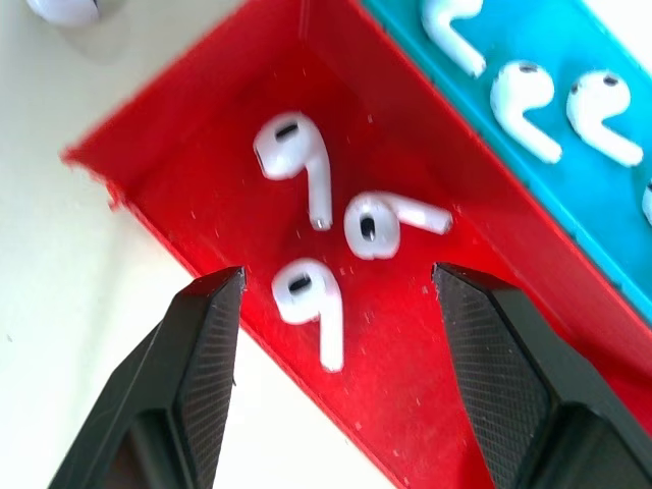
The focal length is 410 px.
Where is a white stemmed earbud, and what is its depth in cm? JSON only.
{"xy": [598, 96], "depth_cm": 12.7}
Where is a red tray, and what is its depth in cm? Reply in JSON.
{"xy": [173, 157], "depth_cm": 12.0}
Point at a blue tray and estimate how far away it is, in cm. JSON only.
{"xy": [553, 31], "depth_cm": 13.4}
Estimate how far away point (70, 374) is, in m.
0.118
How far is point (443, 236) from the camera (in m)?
0.129
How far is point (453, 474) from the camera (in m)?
0.123
